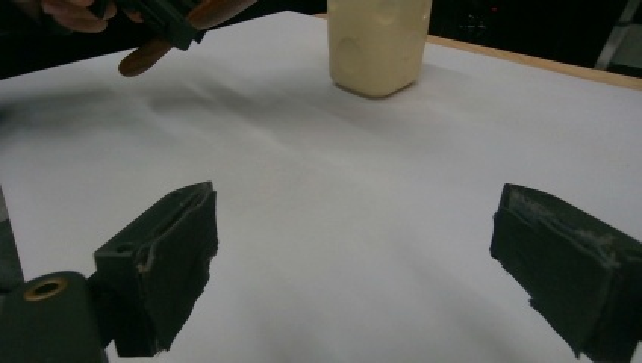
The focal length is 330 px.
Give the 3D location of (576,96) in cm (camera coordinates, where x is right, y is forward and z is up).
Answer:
(25.6, 32.5, 8.6)

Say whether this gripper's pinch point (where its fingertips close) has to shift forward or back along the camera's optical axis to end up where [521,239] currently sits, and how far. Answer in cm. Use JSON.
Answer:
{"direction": "back", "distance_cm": 3.1}

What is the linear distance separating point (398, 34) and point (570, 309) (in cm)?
28.0

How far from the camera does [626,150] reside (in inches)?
9.99

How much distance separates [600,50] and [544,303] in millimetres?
1804

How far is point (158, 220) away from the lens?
0.233 feet

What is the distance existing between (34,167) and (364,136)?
0.28 m

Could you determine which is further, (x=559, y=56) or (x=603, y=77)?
(x=559, y=56)

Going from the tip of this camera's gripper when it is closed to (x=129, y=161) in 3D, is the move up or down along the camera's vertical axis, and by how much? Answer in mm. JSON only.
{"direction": "up", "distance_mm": 26}

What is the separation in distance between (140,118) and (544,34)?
180.2 centimetres

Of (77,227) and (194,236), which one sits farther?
(77,227)

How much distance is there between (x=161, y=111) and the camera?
340mm

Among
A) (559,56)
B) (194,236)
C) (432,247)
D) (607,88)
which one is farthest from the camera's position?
(559,56)

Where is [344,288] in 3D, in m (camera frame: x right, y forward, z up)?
(0.013, 0.175, -0.056)

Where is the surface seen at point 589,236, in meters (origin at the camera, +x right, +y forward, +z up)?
(0.053, 0.064, -0.011)

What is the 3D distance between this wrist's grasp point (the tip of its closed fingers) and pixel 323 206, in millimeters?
110

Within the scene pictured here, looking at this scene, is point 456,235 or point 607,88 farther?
point 607,88

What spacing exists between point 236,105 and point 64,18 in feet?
0.51

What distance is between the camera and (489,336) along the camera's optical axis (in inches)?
5.97

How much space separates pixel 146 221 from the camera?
71mm

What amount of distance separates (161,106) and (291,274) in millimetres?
262

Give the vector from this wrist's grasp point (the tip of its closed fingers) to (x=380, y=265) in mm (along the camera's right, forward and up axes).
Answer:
(25, 72, -39)

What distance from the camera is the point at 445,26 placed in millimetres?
1591

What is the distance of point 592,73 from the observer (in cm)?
41.5

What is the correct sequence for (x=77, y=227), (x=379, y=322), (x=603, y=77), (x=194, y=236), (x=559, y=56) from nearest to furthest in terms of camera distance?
(x=194, y=236) → (x=379, y=322) → (x=77, y=227) → (x=603, y=77) → (x=559, y=56)

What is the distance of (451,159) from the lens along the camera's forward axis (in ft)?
0.84

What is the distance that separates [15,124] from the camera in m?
0.33
